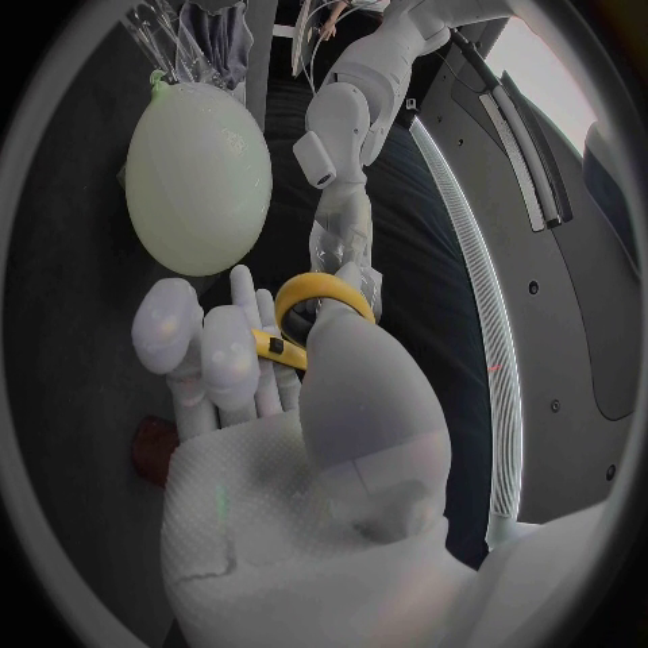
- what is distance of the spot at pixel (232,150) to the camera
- 0.110 m
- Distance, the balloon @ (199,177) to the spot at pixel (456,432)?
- 1.304 m
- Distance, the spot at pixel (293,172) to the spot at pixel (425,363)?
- 1.182 m
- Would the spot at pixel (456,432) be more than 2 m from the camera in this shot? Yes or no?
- no
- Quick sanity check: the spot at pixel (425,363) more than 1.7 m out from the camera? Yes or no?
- no
